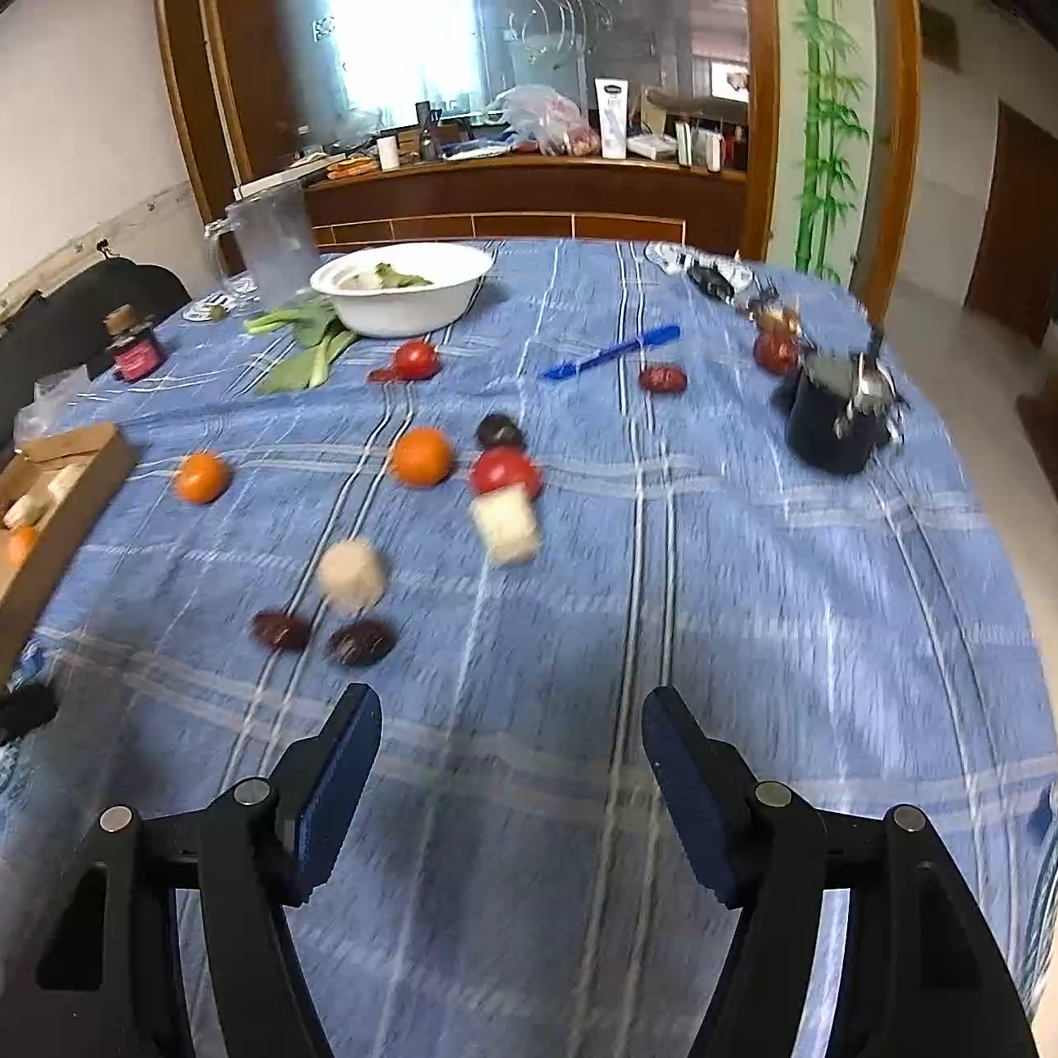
**Question:** Looking at this photo directly, which side of the picture is the dates on, left or right?
(A) left (B) right
**Answer:** (A)

**Question:** Two claims: the dates is to the left of the dark cup, or the dates is to the right of the dark cup, from the camera's view. Which direction appears in the true claim: left or right?
(A) left (B) right
**Answer:** (A)

**Question:** After rotating the image 360 degrees, is the pale chunk on the right or left of the dark cup?
(A) left (B) right
**Answer:** (A)

**Question:** A puck slides from the pale chunk horizontally toward the left border of the image. Will it go over the image's central vertical line?
(A) yes (B) no
**Answer:** (B)

